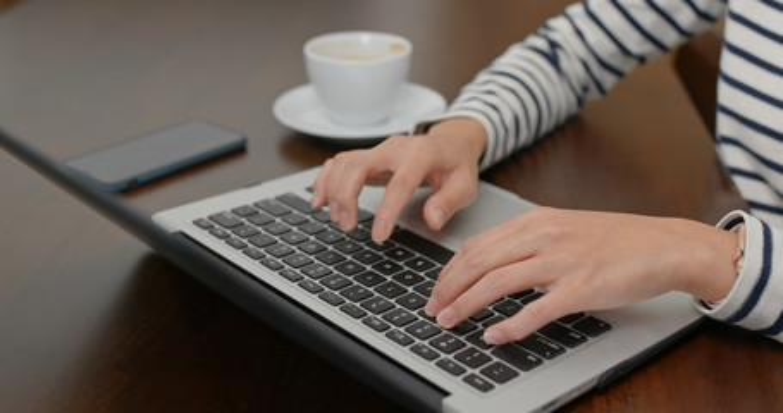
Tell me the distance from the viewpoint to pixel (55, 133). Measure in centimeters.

112

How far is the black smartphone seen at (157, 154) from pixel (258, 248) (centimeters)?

21

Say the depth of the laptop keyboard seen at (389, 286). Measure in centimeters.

85

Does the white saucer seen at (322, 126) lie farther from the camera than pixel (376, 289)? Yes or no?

yes

